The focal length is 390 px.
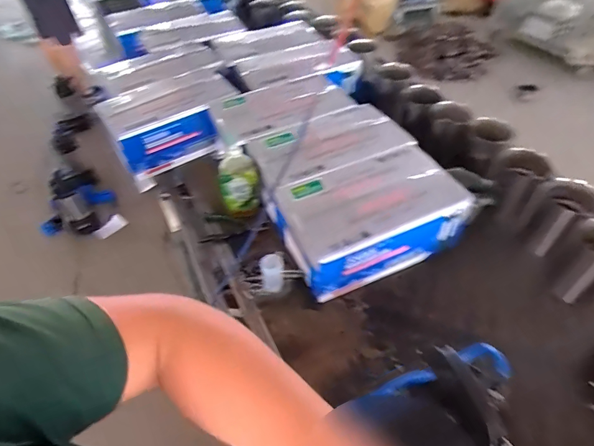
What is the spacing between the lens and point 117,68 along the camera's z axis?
4.782 ft

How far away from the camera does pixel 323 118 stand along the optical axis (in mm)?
1146

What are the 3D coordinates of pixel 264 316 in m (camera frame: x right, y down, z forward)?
(-0.076, 0.220, 0.892)

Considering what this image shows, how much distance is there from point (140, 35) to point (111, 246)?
115.9 cm

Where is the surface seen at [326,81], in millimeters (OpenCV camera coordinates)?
(100, -477, 1336)

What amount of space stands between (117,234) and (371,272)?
1.770 m

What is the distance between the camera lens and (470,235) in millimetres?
1197

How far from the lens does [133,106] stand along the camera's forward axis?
121.9 centimetres

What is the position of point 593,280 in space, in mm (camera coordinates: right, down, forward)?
(656, 128, 862)

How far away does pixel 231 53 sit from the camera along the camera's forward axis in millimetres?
1513

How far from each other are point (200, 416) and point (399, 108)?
1.208 meters

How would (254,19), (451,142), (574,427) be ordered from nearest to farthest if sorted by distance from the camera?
1. (574,427)
2. (451,142)
3. (254,19)

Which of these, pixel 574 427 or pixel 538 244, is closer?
pixel 574 427

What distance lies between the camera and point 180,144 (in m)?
1.252

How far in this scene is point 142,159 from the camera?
1.217 metres

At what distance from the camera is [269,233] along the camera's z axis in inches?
40.68

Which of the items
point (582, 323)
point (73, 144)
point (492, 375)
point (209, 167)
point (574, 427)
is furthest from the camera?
point (73, 144)

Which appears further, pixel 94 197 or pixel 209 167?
pixel 94 197

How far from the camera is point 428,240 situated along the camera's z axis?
3.068 feet

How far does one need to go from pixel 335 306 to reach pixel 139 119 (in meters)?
0.827

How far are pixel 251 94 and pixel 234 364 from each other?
1085 mm

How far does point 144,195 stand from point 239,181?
60.28 inches

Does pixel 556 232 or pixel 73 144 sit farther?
pixel 73 144
